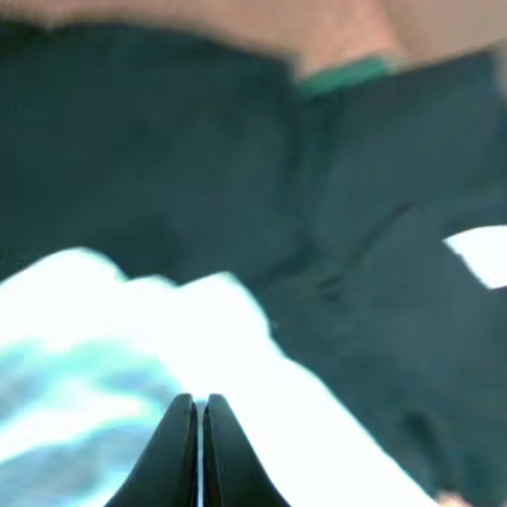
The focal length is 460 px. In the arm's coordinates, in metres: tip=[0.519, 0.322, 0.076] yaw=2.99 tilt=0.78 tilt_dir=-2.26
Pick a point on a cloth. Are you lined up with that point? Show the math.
Cloth: pixel (33, 385)
Going straight down, the gripper lands at: (130, 393)
Offset right in the picture ≈ -0.027 m
Offset up in the picture ≈ 0.003 m
Picture right, in the arm's axes = (cos(yaw), sin(yaw)) = (cos(2.99), sin(2.99)) = (-0.989, 0.151)
Picture up, in the arm's axes = (-sin(yaw), cos(yaw)) = (-0.151, -0.989)
Move = offset right × picture right + offset up × picture up = -0.027 × (-0.989, 0.151) + 0.003 × (-0.151, -0.989) = (0.026, -0.007) m
Target = tip + move = (0.519, 0.322) + (0.026, -0.007) = (0.545, 0.315) m
Length of the move = √(0.026² + (-0.007)²) = 0.027 m
Lined up (within 0.02 m)? 0.027 ≥ 0.02, so no
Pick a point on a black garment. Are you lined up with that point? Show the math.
Black garment: pixel (124, 140)
Going straight down, the gripper lands at: (130, 393)
Offset right in the picture ≈ -0.004 m
Offset up in the picture ≈ 0.081 m
Picture right, in the arm's axes = (cos(yaw), sin(yaw)) = (cos(2.99), sin(2.99)) = (-0.989, 0.151)
Picture up, in the arm's axes = (-sin(yaw), cos(yaw)) = (-0.151, -0.989)
Move = offset right × picture right + offset up × picture up = -0.004 × (-0.989, 0.151) + 0.081 × (-0.151, -0.989) = (-0.008, -0.081) m
Target = tip + move = (0.519, 0.322) + (-0.008, -0.081) = (0.511, 0.241) m
Length of the move = √((-0.008)² + (-0.081)²) = 0.081 m
Lined up (within 0.02 m)? 0.081 ≥ 0.02, so no
